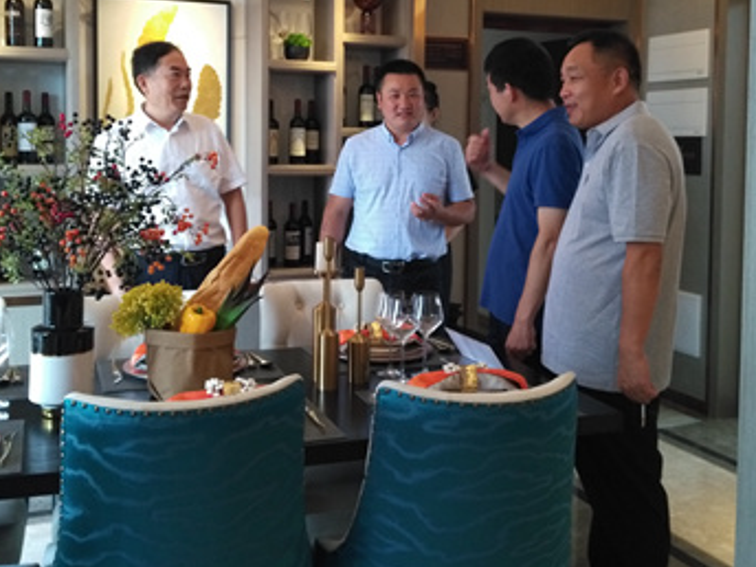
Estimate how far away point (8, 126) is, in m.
3.755
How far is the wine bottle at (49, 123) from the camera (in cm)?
392.6
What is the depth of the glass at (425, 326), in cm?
235.6
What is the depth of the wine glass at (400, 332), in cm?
226.7
